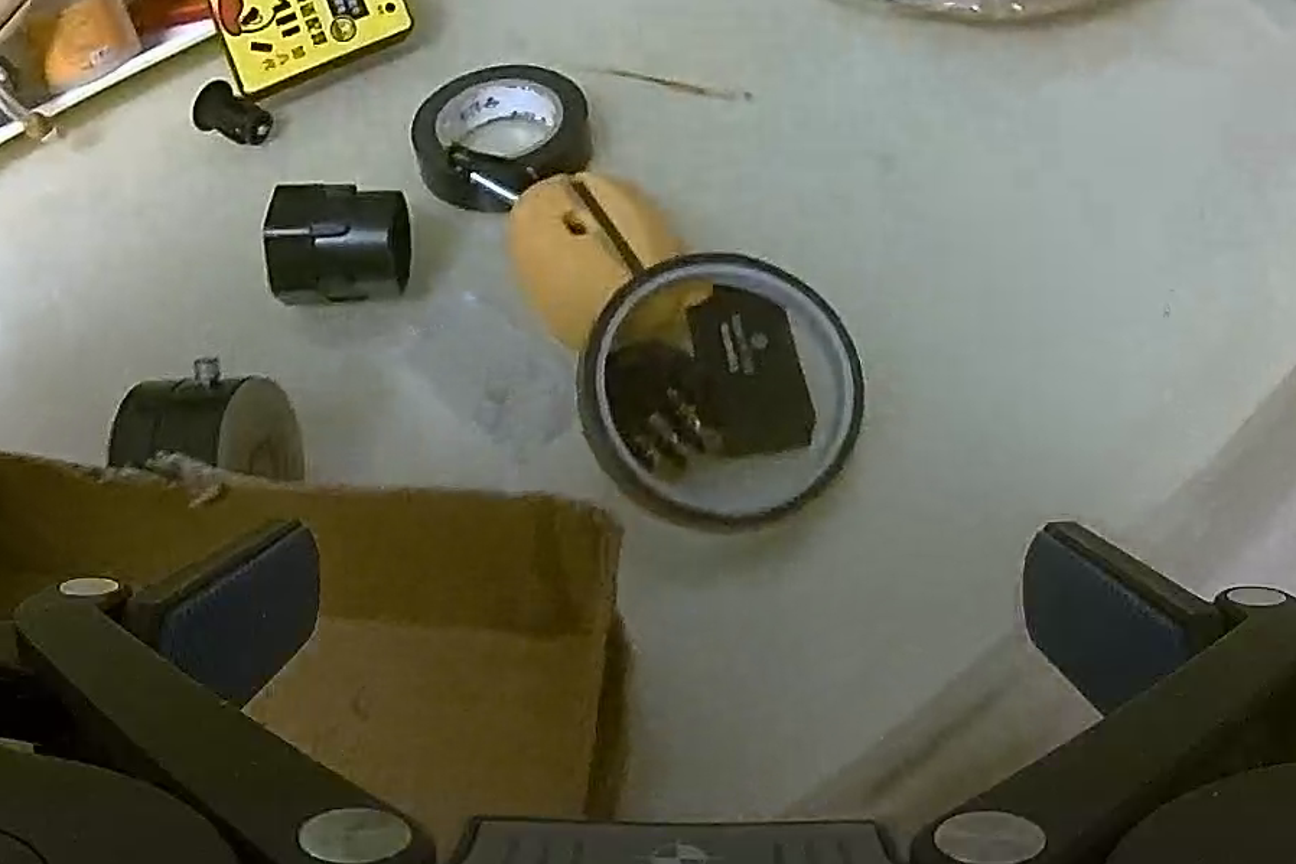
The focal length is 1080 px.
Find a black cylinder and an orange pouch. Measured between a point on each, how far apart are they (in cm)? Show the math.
Black cylinder: pixel (338, 245), depth ≈ 36.3 cm
Orange pouch: pixel (576, 250), depth ≈ 34.9 cm
Offset across the image ≈ 8.5 cm
Depth offset = 36.3 − 34.9 = 1.4 cm
Distance = √(offset across the image² + depth offset²) = √(8.5² + 1.4²) = 8.6 cm
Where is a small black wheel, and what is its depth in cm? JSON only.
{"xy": [208, 430], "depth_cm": 27.9}
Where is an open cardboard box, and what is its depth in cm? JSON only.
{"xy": [432, 625], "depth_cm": 28.9}
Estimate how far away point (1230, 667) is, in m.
0.074
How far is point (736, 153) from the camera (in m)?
0.437
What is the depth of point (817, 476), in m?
0.323
